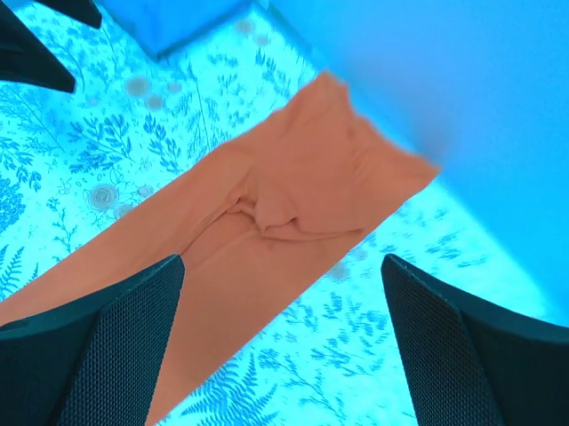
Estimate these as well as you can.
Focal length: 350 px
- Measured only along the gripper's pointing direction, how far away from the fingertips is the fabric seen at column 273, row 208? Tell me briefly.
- 20.9cm.
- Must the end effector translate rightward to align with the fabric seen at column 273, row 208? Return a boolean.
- False
